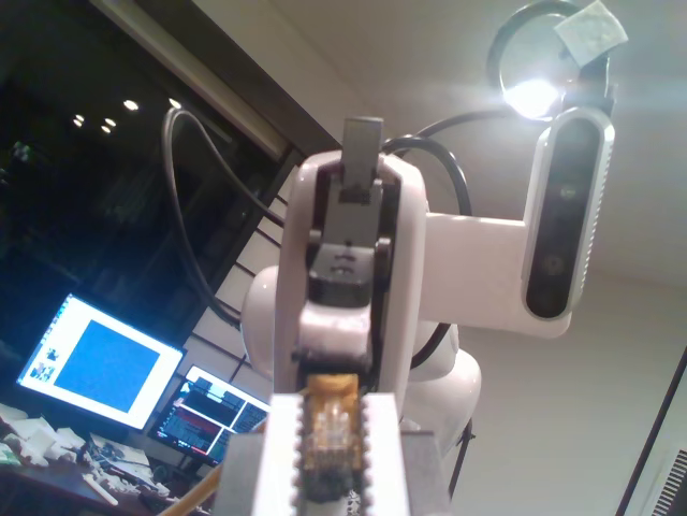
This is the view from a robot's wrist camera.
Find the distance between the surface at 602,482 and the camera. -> 2.969 m
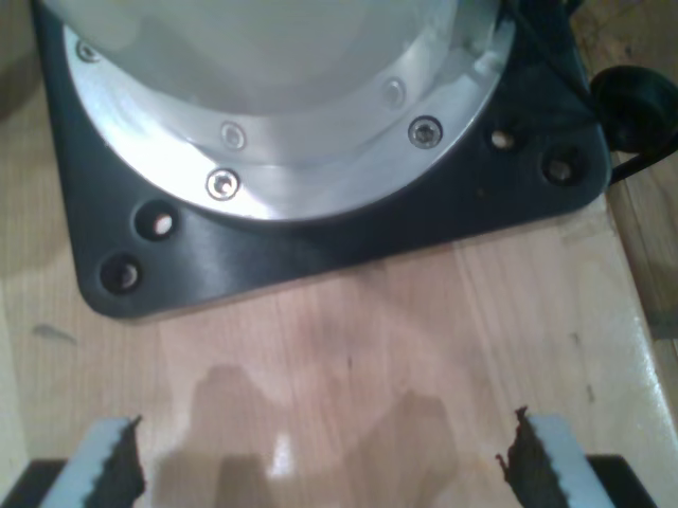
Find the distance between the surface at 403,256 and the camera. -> 0.175 m
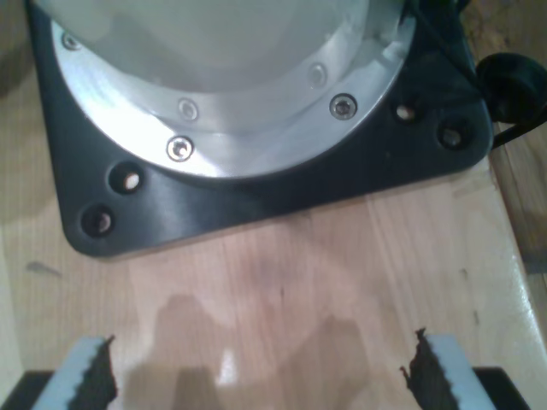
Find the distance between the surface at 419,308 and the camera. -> 0.168 m
